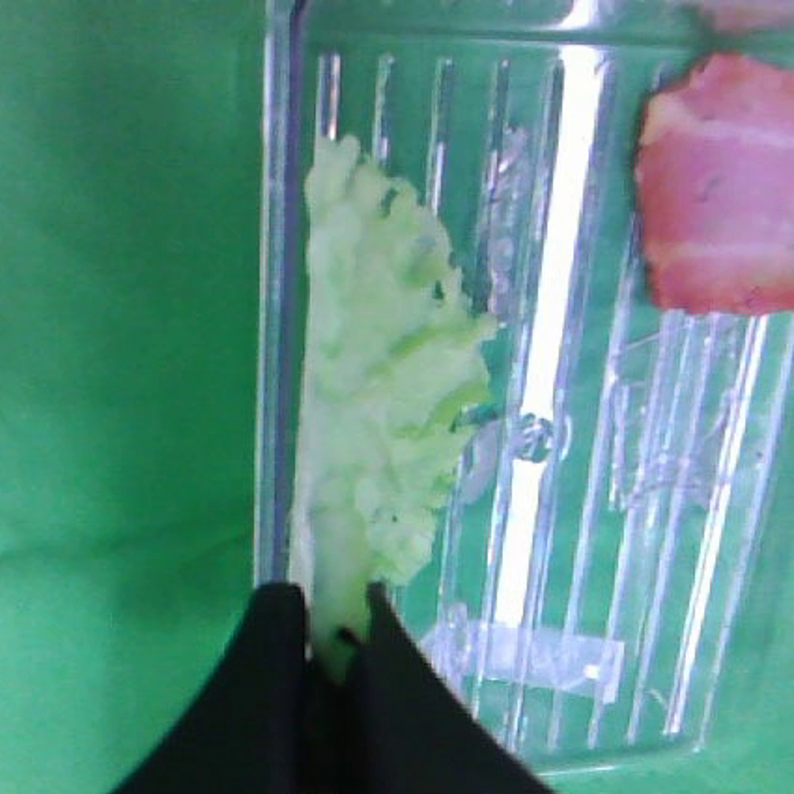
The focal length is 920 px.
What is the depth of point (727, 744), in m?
0.249
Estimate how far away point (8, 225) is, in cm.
16.7
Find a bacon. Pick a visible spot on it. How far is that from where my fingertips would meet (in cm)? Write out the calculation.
Where the fingertips would meet: pixel (311, 649), depth ≈ 12.1 cm
Bacon: pixel (774, 172), depth ≈ 18.6 cm
Forward = object depth − fingertip depth = 18.6 − 12.1 = 6.5 cm
Right of the fingertips ≈ 9.3 cm
Down from the fingertips ≈ -7.9 cm
Distance = √(forward² + right² + down²) = √(6.5² + 9.3² + (-7.9)²) = 13.8 cm
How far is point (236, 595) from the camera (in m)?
0.203
